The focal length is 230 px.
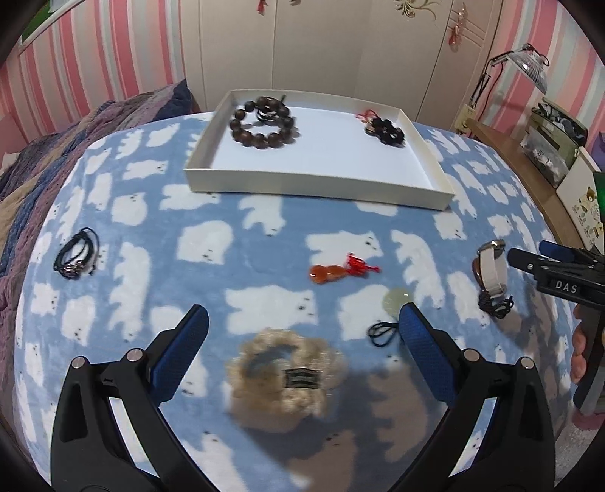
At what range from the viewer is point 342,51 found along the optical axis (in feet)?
2.59

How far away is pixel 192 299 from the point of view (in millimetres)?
187

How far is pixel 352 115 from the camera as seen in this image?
0.40 metres

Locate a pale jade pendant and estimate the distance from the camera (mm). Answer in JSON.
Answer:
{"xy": [395, 299], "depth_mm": 206}

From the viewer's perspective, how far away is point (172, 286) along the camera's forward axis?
0.19m

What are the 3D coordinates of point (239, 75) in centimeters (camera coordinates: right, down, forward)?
(-28.3, -75.1, 83.8)

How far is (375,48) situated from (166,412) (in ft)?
4.29

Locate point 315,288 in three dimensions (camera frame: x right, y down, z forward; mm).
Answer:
(12, 42, 208)

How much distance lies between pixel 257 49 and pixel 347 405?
1.15 meters

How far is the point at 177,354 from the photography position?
0.243ft

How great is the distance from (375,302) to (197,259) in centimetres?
17.4

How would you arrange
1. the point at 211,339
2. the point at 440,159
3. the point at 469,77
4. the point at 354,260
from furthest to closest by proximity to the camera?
the point at 469,77, the point at 440,159, the point at 354,260, the point at 211,339

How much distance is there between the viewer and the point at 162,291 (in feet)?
0.61

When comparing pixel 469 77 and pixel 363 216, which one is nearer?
pixel 363 216

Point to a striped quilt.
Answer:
[34, 159]

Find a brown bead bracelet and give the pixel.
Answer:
[261,123]

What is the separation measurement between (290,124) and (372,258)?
0.733 feet

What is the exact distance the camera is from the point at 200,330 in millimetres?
98

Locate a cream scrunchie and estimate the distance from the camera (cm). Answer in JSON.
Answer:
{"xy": [287, 375], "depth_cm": 15.2}

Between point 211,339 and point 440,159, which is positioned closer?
point 211,339

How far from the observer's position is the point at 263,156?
29.9 cm

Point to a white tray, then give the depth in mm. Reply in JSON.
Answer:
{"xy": [314, 184], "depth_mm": 249}

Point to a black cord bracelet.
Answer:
[78,254]
